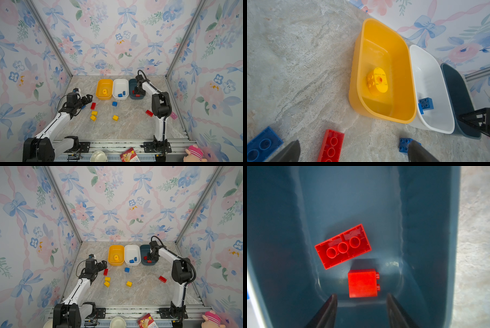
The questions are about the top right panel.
- In the gripper's own frame, what is the left/right and up/down move toward the loose red brick at (330, 152) in cm?
- 4 centimetres left, then 10 centimetres down
- Give the along-axis distance from the fingertip plane to the loose red brick at (330, 152). Report lengths in cm.
- 6 centimetres
